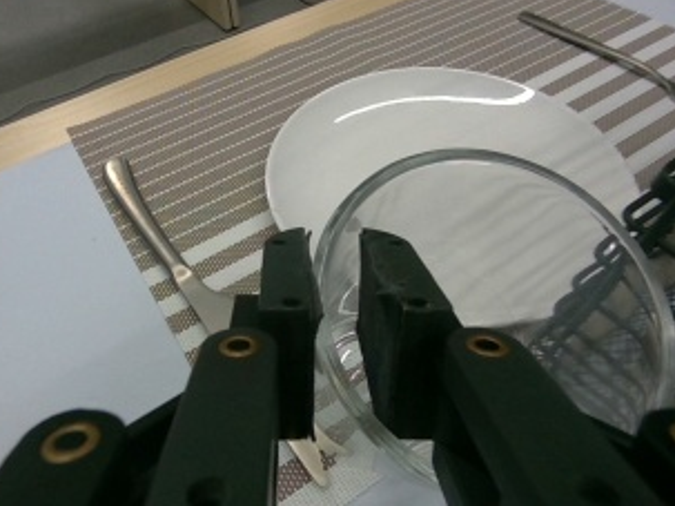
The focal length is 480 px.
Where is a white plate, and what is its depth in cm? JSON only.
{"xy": [395, 112], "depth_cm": 32.2}
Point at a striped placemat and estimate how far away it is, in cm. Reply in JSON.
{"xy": [192, 137], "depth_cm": 33.3}
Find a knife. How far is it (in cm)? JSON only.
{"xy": [212, 304], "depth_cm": 24.2}
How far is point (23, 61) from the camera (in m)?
1.723
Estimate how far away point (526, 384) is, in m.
0.063
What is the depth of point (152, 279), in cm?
25.9
